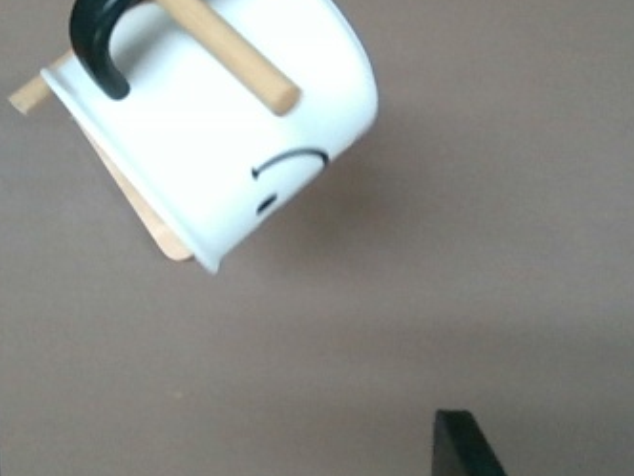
What's the camera depth reading for the spot at <344, 27>? A rough figure will do. Spell it out. Answer: Twenty-four centimetres
i need the depth for the spot at <533, 226>
A rough figure will do. Spell it out. Answer: Fifty-two centimetres
The spot at <44, 396> — depth? A rough figure will do. Spell it out. Answer: Fifty-one centimetres
I want to know how far the spot at <296, 234> is from the camera. A rough figure will do. Spell it out. Answer: Fifty-two centimetres
Estimate how far from the lens the spot at <132, 423> is. A rough figure will do. Spell it out. Answer: Fifty-one centimetres
Along the viewing direction, how far away is the spot at <69, 138>? A rough figure will do. Spell it out. Answer: Fifty-one centimetres
From the camera, how far is the spot at <182, 381>? A rough figure will do. Spell it out. Answer: Fifty-one centimetres
Distance from the spot at <44, 396> to the spot at <69, 138>? A rough figure will do. Spell it out. Answer: Eighteen centimetres
